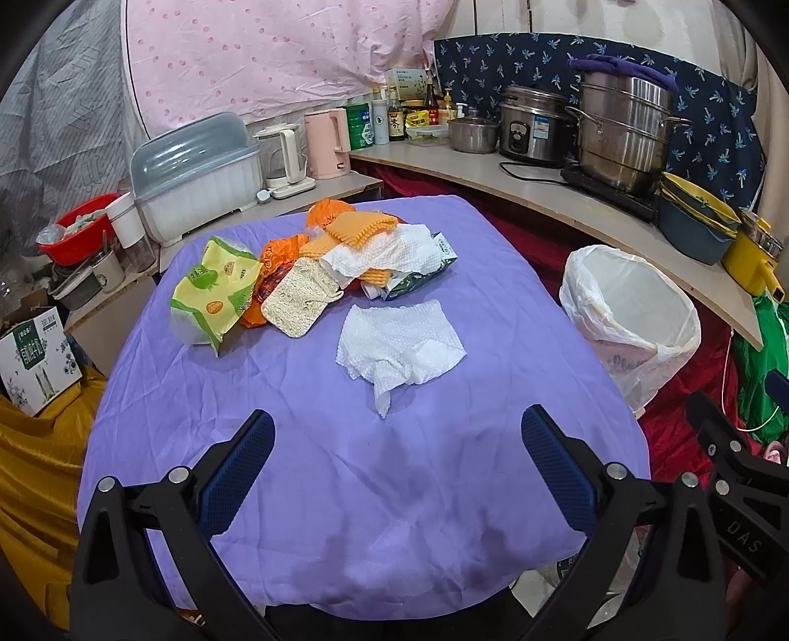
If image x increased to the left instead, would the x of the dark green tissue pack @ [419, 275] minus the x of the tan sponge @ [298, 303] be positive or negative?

negative

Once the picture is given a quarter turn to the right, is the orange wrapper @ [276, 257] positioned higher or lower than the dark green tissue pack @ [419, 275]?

higher

